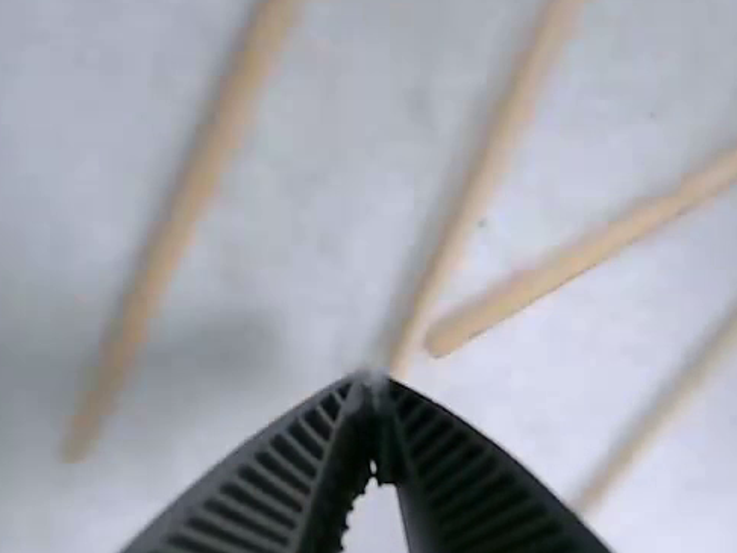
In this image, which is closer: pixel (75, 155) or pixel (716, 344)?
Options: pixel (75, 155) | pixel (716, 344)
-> pixel (75, 155)
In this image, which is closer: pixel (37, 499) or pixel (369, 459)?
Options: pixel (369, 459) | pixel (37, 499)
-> pixel (369, 459)
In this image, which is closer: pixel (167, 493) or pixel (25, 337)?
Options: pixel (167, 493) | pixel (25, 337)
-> pixel (25, 337)
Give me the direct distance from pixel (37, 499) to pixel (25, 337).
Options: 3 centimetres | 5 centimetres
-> 5 centimetres
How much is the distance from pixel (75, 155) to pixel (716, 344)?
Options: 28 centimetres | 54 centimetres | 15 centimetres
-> 15 centimetres
